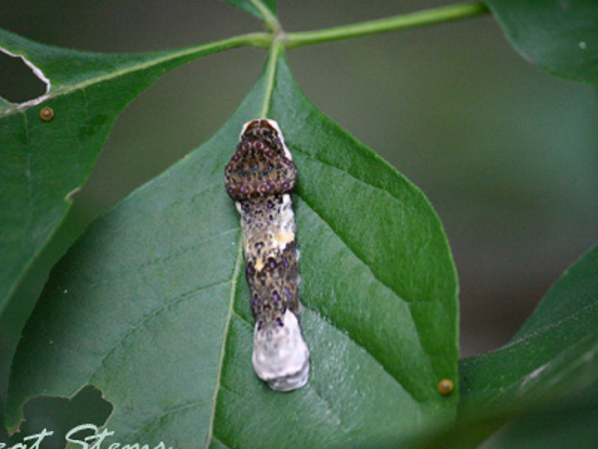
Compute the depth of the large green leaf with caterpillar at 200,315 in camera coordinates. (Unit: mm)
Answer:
About 97 millimeters.
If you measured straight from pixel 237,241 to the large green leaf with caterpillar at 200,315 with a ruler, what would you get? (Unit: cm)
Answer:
About 0.9 centimeters.
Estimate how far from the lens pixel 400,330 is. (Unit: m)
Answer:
About 0.090 meters.
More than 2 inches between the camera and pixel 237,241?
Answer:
Yes.
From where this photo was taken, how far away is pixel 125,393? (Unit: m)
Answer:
About 0.096 meters.
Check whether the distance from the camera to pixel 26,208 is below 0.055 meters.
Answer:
No.
